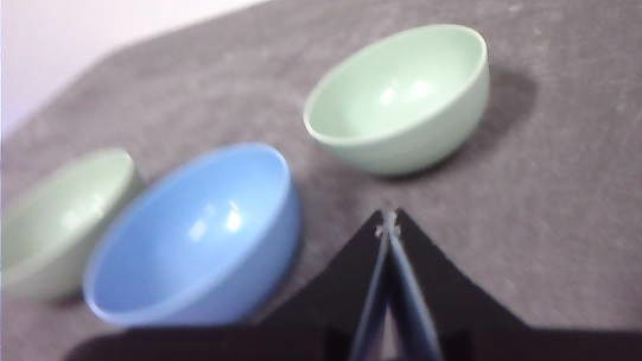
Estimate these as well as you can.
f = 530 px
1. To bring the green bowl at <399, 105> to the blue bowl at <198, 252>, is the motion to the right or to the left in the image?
Left
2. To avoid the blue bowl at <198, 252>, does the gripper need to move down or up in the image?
Up
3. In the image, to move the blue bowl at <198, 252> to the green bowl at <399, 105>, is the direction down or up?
Up
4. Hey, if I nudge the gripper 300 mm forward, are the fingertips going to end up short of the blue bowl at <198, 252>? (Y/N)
N
